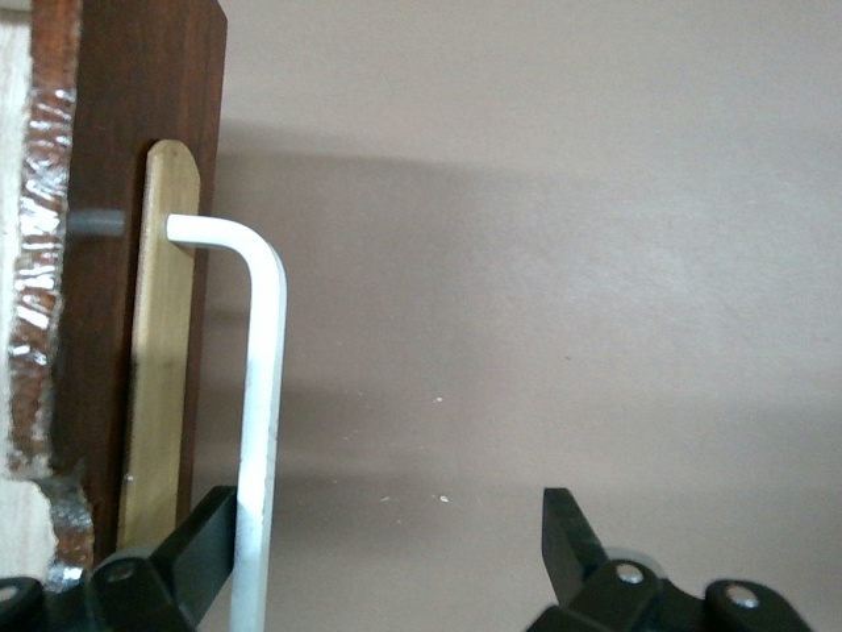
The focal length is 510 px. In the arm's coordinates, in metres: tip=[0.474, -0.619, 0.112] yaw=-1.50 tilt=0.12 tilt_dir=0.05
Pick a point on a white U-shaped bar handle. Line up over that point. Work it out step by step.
White U-shaped bar handle: at (186, 229)
Going straight down, the gripper lands at: (406, 441)
Gap right in the picture ≈ -0.054 m
Gap up in the picture ≈ 0.087 m
Picture right, in the arm's axes = (cos(yaw), sin(yaw)) = (cos(-1.50), sin(-1.50)) = (0.071, -0.997)
Picture up, in the arm's axes = (-sin(yaw), cos(yaw)) = (0.997, 0.071)
Move = gap right × picture right + gap up × picture up = -0.054 × (0.071, -0.997) + 0.087 × (0.997, 0.071) = (0.083, 0.060) m
Goal = tip + move = (0.474, -0.619) + (0.083, 0.060) = (0.557, -0.559) m
Distance to move = √(0.083² + 0.060²) = 0.102 m
Lined up already (within 0.02 m)? 0.102 ≥ 0.02, so no
